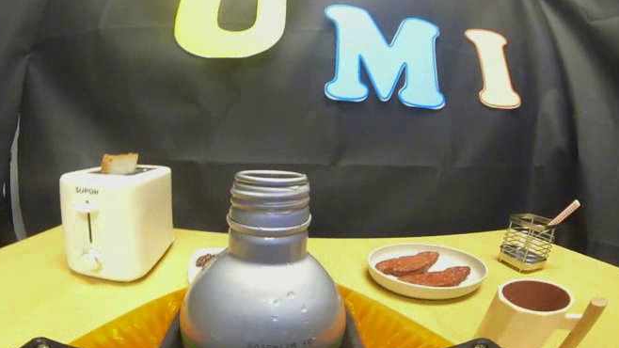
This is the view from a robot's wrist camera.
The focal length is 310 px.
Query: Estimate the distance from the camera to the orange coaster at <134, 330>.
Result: Around 9 cm.
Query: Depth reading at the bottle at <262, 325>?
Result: Around 9 cm.
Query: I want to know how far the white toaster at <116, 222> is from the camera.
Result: Around 32 cm.
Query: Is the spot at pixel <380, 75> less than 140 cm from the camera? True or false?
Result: True.
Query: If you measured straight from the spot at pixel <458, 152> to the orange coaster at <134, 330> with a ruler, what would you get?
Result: Around 83 cm.
